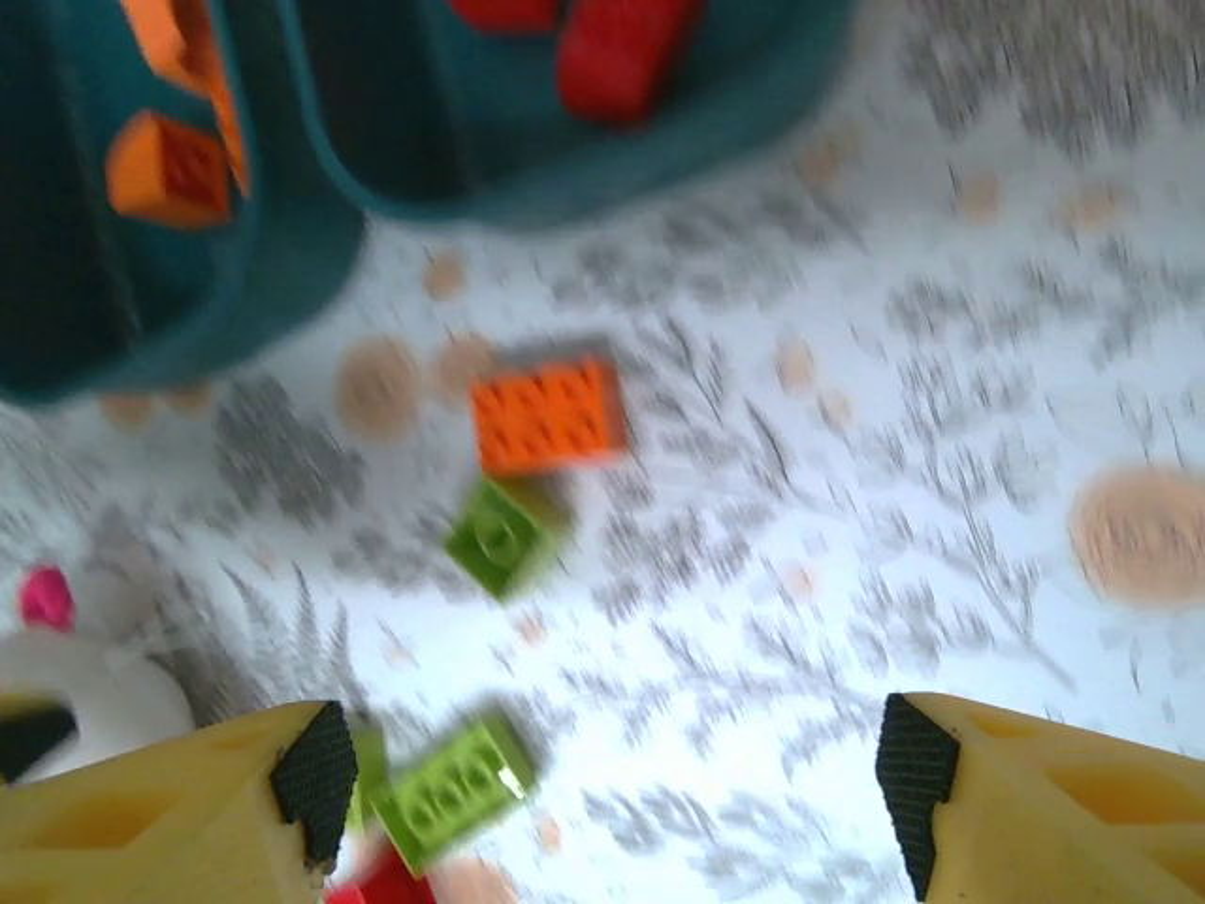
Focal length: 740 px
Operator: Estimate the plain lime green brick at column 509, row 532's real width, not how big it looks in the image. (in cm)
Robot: 3.7 centimetres
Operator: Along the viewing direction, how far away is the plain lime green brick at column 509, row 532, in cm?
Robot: 24.5 centimetres
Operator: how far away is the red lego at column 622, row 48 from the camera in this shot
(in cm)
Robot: 22.6 centimetres
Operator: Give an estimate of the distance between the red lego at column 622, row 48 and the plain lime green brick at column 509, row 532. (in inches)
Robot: 6.2 inches
